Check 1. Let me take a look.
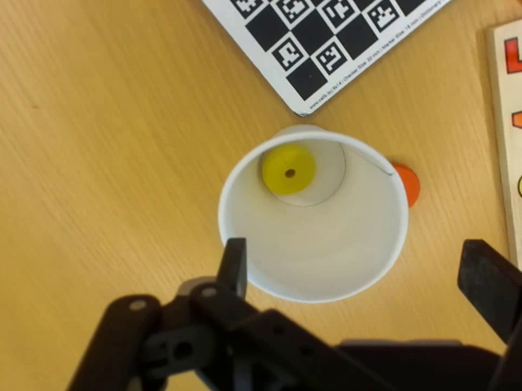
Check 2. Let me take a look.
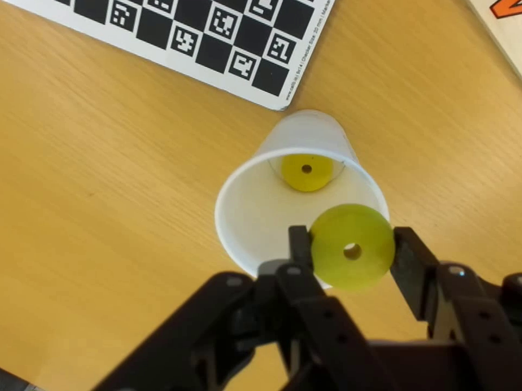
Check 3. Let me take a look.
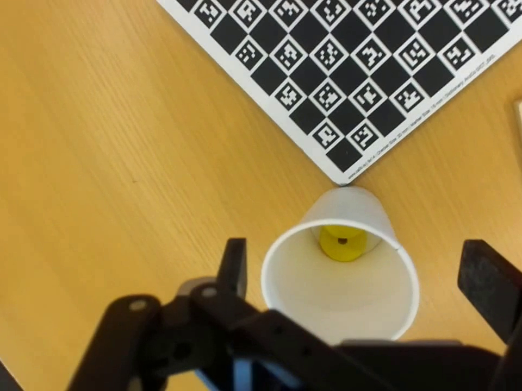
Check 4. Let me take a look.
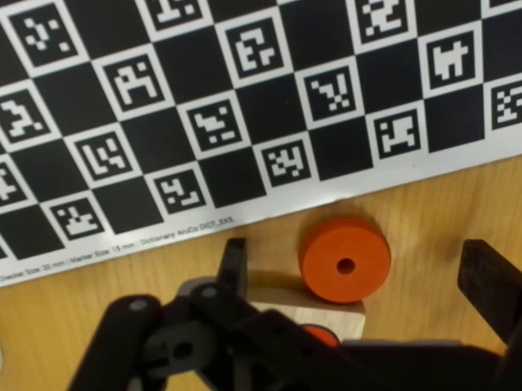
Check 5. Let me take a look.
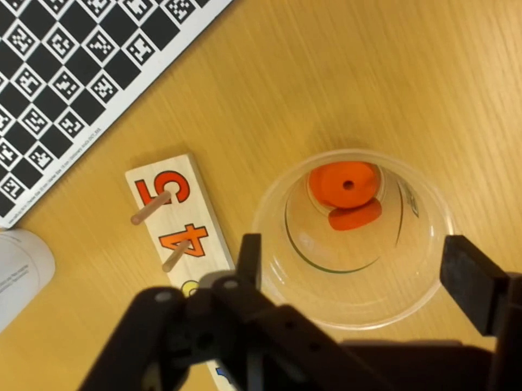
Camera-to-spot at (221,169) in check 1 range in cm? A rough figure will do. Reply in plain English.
Depth: 29 cm.

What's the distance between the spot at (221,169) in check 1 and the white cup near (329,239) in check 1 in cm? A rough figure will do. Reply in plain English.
Looks like 10 cm.

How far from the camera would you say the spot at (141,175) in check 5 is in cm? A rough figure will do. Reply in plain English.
I'd estimate 30 cm.

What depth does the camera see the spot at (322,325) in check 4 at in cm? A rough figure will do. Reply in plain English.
The spot at (322,325) in check 4 sits about 16 cm away.

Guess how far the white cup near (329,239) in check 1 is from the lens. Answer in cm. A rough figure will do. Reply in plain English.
It's 23 cm away.

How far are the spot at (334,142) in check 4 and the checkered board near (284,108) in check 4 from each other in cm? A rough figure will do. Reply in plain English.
2 cm or so.

